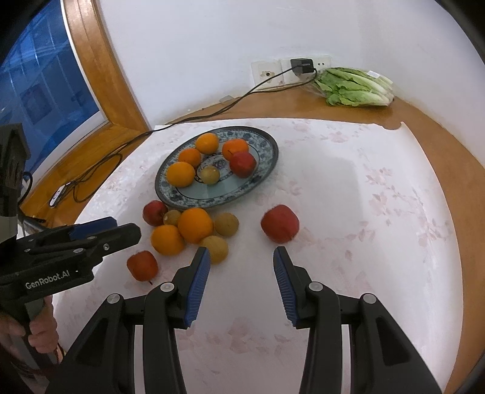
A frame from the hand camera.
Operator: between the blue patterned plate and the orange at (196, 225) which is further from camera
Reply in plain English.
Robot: Of the two, the blue patterned plate and the orange at (196, 225), the farther is the blue patterned plate.
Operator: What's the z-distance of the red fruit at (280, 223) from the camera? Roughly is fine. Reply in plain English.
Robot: The range from the camera to the red fruit at (280, 223) is 151 mm.
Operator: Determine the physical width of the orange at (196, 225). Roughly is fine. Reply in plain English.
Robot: The estimated width of the orange at (196, 225) is 32 mm.
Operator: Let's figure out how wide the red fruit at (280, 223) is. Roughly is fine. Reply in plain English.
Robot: The real-world width of the red fruit at (280, 223) is close to 30 mm.
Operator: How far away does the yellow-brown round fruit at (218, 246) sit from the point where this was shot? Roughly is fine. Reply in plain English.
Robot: The camera sees the yellow-brown round fruit at (218, 246) at a depth of 157 mm.
